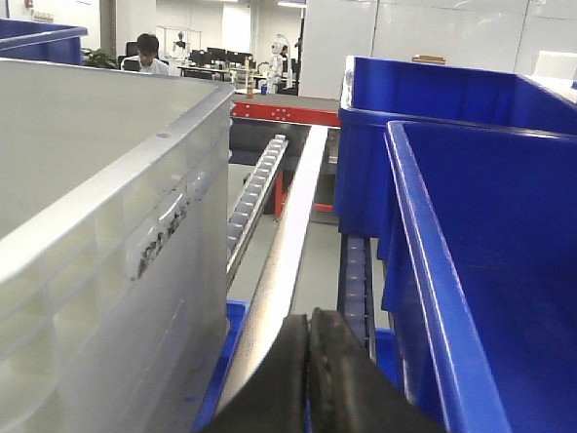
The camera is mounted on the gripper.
Relative to the jaws, the side-to-side position of the white bin at (92,272) is 77mm left.
Only counting the approach direction, the white bin at (92,272) is forward of the fingertip plane by 51mm.
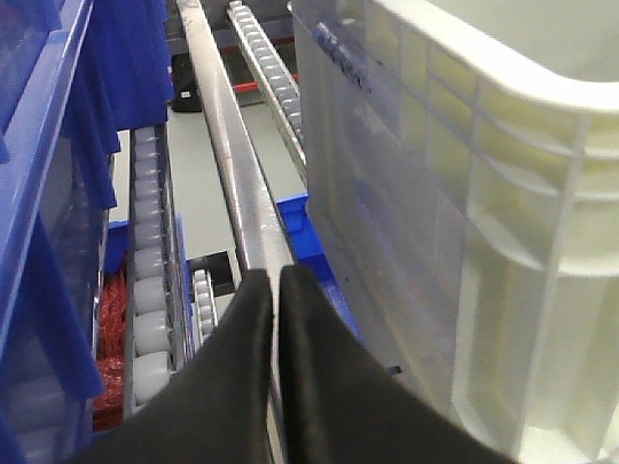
Relative to the jaws, the side-to-side position of the white bin at (476,50) is 59mm right.
Only counting the approach direction, the white bin at (476,50) is forward of the fingertip plane by 62mm.
